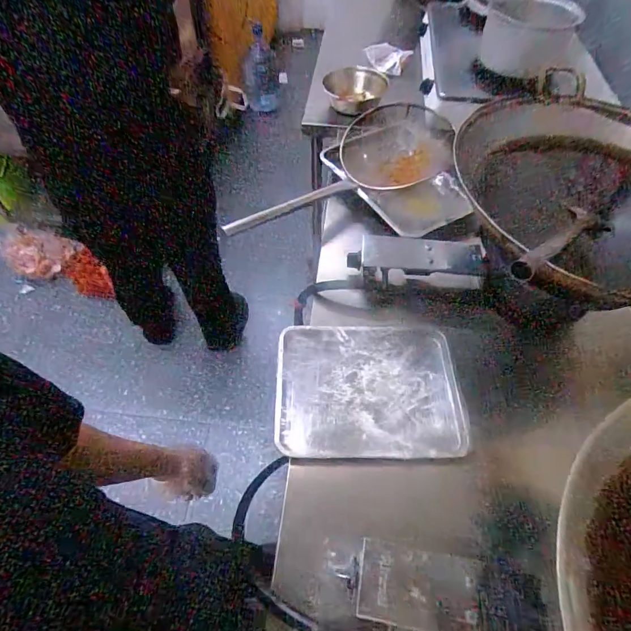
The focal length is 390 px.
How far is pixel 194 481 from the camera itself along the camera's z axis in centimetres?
69.8

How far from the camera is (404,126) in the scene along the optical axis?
109.8 centimetres

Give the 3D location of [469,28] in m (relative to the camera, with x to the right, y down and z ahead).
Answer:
(0.565, -1.054, 1.449)

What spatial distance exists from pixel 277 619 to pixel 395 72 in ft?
5.218

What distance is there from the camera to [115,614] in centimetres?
44.1

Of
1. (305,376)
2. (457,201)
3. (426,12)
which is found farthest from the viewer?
(426,12)

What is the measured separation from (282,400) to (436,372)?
0.922 ft

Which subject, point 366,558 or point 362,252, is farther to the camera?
point 362,252

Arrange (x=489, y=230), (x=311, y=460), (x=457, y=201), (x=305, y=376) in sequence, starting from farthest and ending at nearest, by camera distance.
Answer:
(x=457, y=201)
(x=489, y=230)
(x=305, y=376)
(x=311, y=460)

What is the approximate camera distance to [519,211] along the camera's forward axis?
87.2cm

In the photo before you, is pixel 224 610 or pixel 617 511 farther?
pixel 224 610

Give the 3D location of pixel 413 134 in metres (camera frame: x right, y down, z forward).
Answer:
(0.267, -0.495, 1.079)

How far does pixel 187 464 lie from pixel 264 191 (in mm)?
854

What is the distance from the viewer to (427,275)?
2.716 ft

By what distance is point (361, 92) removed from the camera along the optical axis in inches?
51.26

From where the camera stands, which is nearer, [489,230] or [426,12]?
[489,230]

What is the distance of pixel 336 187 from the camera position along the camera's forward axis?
91.6 centimetres

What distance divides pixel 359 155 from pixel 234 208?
470 millimetres

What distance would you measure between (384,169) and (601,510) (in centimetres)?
89.9

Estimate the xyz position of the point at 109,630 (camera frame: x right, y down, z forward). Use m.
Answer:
(-0.224, 0.344, 0.430)

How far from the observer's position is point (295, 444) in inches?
24.93

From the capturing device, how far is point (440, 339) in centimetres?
74.5

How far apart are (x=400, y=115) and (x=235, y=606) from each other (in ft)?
3.718
